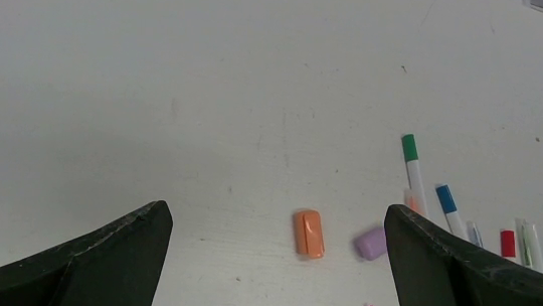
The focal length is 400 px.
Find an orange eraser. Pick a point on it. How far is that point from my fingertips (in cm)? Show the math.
Where the fingertips would meet: at (275, 212), depth ≈ 14.9 cm
Orange eraser: at (308, 224), depth ≈ 36.7 cm
Forward = object depth − fingertip depth = 36.7 − 14.9 = 21.8 cm
Right of the fingertips ≈ 2.2 cm
Down from the fingertips ≈ 3.6 cm
Total distance = √(forward² + right² + down²) = √(21.8² + 2.2² + 3.6²) = 22.2 cm
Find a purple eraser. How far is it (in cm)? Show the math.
Location: (370, 244)
Edge pixels: (367, 233), (379, 256)
Size in pixels = √((379 − 367)² + (256 − 233)²) = 26 px
Physical size ≈ 2.5 cm
Distance from the camera = focal length × physical size / size in pixels = 400 × 2.5 / 26 = 38.5 cm
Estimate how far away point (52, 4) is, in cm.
36.5
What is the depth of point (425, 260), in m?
0.106
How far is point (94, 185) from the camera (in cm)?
33.2
